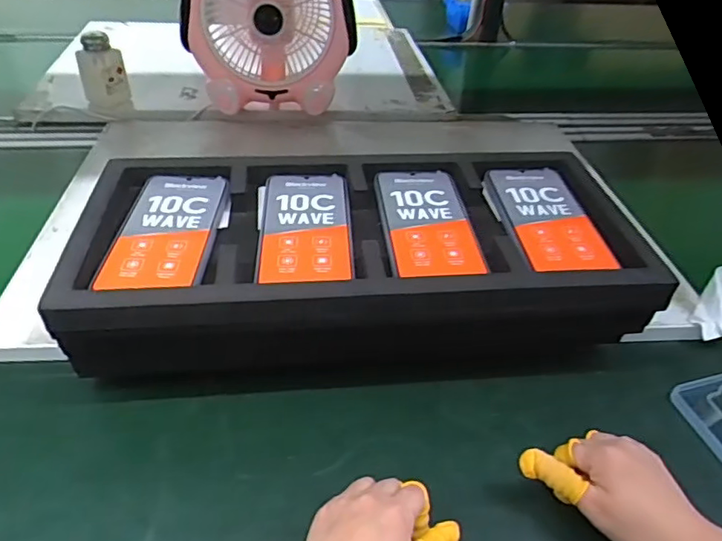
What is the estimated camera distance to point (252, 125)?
864 millimetres

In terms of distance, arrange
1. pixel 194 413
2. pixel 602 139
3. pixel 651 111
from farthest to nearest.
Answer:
pixel 651 111 → pixel 602 139 → pixel 194 413

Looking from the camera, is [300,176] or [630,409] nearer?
[630,409]

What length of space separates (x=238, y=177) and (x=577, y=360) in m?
0.359

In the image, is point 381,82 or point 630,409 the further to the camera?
point 381,82

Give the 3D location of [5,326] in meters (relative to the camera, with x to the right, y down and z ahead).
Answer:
(-0.320, 0.051, 0.506)

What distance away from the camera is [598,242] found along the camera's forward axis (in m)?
0.492

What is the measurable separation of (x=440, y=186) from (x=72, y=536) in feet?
1.376

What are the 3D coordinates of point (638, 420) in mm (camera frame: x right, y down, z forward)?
(241, 130, 487)

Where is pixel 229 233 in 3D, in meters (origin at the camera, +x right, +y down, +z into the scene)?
(-0.119, -0.033, 0.507)

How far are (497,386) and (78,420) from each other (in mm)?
360

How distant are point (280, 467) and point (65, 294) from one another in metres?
0.204

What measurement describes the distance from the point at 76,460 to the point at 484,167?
1.486 ft

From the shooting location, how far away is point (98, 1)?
5.068 ft

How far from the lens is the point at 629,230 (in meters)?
0.490

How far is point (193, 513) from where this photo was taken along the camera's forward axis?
1.343ft

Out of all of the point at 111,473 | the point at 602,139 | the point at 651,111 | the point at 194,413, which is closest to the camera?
the point at 111,473

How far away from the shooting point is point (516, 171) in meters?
0.573

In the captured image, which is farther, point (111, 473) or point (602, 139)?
point (602, 139)

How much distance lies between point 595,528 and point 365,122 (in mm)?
645

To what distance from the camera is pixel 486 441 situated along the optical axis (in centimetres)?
46.8

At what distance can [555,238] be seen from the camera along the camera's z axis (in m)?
0.496

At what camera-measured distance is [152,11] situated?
155.9 cm
